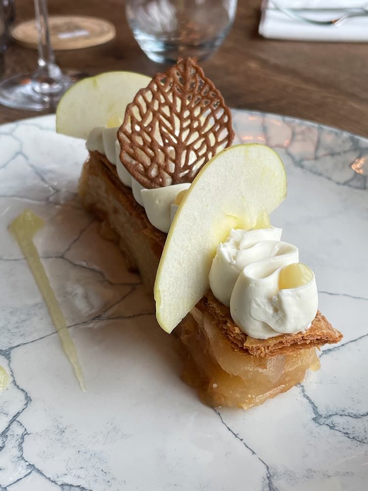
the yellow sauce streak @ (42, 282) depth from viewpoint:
14 in
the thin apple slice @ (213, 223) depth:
12 in
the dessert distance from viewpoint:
12 in
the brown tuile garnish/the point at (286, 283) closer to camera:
the point at (286, 283)
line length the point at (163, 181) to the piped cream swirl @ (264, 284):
3 in
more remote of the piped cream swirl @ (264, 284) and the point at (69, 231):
the point at (69, 231)
